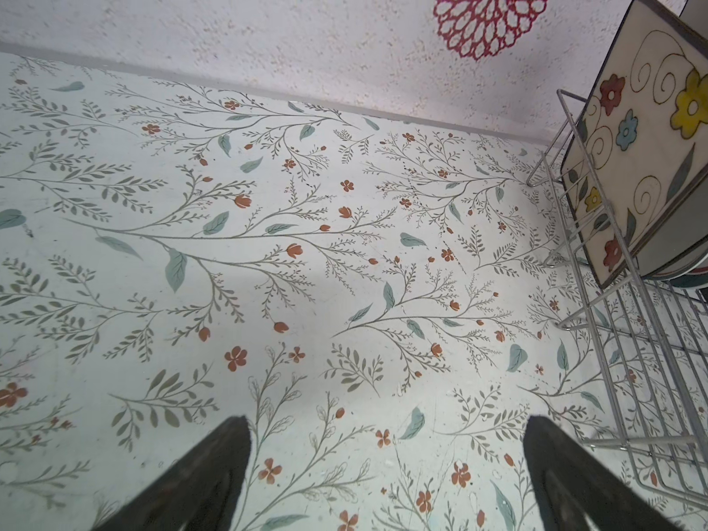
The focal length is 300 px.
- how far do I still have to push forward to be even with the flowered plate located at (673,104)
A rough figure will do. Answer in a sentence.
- The along-axis distance from the fingertips to the flowered plate located at (673,104) works out to 22 centimetres.
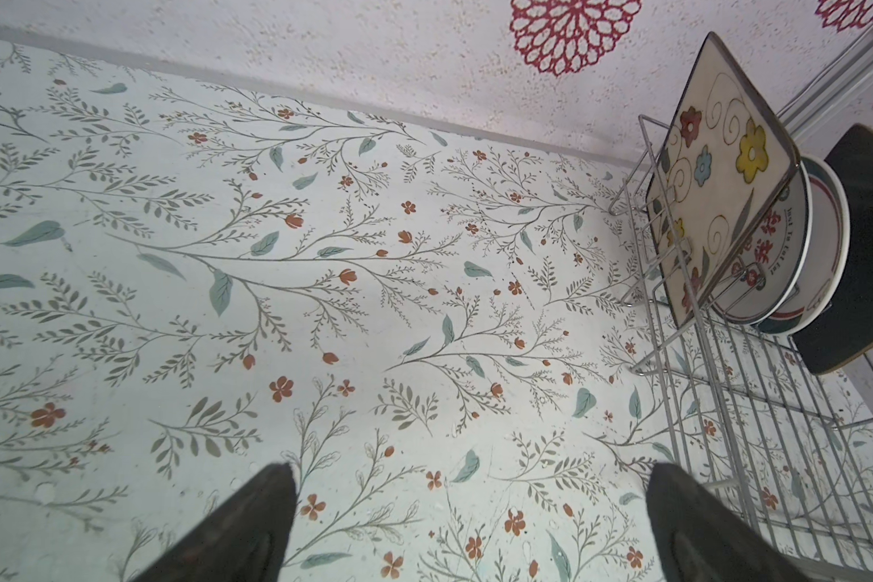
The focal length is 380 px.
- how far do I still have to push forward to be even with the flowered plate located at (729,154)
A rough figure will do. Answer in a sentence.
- The along-axis distance from the fingertips to the flowered plate located at (729,154) works out to 29 centimetres.
